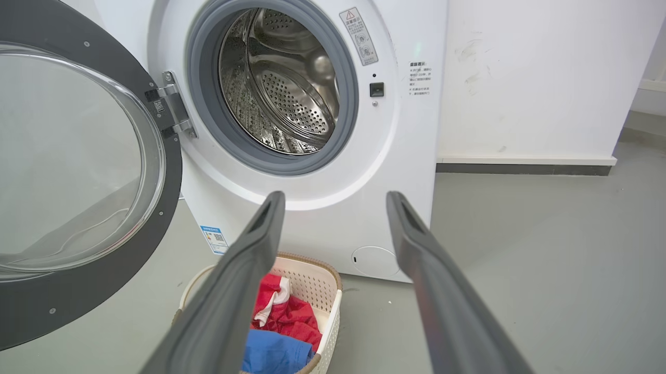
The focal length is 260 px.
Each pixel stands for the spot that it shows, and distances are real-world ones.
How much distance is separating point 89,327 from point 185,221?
0.444 m

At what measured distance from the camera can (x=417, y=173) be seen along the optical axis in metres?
0.453

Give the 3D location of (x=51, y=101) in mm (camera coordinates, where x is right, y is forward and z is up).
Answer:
(-438, 382, 126)

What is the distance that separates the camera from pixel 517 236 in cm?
72.7

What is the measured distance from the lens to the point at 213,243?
0.754 metres

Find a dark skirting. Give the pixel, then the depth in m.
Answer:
(520,168), 0.969 m

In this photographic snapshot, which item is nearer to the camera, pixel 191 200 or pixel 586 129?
pixel 191 200

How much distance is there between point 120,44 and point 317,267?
1.844 ft

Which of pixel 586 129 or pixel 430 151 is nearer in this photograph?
pixel 430 151

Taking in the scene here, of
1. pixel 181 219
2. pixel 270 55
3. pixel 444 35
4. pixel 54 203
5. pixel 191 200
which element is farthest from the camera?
pixel 181 219

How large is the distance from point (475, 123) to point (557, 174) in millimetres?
372

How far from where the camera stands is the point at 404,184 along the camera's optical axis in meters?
0.471

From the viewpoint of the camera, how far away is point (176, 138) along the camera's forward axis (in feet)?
1.778

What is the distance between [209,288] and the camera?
0.069 meters

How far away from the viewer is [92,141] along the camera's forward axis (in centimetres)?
44.0

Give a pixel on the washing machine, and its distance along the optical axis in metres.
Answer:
(322, 208), 0.556 metres

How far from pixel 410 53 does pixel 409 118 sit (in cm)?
9.3

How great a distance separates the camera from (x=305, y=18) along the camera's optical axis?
382mm

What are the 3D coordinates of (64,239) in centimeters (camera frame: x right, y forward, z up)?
(-46.0, 42.4, -10.0)
